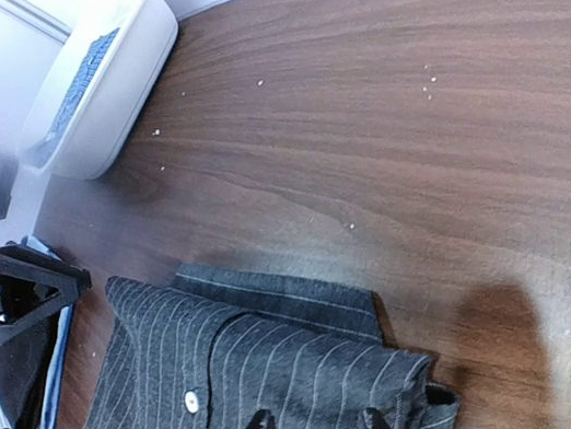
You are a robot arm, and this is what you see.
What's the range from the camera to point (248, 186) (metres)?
0.259 metres
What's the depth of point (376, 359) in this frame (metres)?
0.133 metres
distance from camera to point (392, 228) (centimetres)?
18.7 centimetres
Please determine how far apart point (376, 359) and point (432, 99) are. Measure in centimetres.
14.6 centimetres
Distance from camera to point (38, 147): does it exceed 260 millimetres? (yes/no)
yes
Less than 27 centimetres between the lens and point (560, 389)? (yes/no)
yes
